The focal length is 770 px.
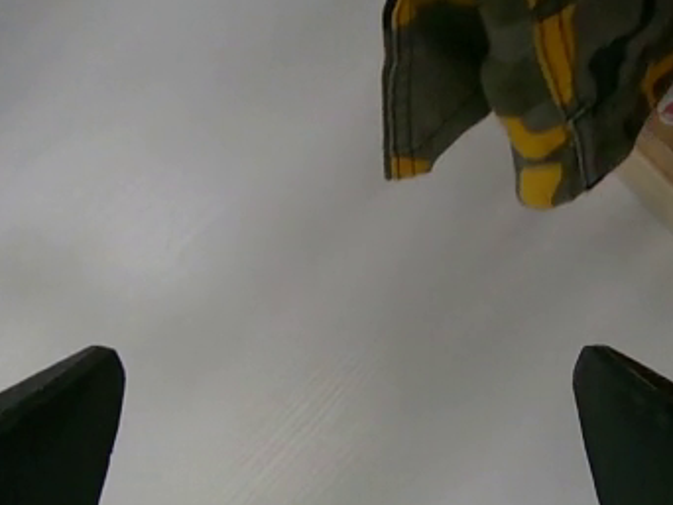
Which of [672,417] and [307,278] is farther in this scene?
[307,278]

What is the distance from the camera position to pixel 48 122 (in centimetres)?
57.6

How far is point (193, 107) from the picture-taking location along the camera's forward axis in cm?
56.3

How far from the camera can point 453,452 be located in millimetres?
478

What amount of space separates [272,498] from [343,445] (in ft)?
0.182

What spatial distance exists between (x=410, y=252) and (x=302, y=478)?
162 mm

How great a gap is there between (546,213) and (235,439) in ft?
0.833

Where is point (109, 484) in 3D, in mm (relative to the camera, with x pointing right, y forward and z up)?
(-147, 503, -151)

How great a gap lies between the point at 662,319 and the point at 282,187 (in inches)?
10.45

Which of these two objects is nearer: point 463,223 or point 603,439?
point 603,439

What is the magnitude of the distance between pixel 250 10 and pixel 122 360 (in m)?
0.270

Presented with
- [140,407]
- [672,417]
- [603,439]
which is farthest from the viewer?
[140,407]

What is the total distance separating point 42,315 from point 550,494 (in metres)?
0.357

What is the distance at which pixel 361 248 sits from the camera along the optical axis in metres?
0.519

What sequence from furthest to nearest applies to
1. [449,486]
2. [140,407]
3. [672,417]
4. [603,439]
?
1. [140,407]
2. [449,486]
3. [603,439]
4. [672,417]

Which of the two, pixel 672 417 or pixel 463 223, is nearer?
pixel 672 417

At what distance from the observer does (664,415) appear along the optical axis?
10.8 centimetres

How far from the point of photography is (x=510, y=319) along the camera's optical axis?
19.44 inches

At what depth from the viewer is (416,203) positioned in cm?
52.2

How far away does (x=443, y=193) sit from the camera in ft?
1.708

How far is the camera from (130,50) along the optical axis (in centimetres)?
58.2

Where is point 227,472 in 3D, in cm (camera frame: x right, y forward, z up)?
(-7.0, 49.4, -14.1)

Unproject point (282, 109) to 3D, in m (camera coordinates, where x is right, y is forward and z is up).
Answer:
(-0.038, 0.553, 0.102)
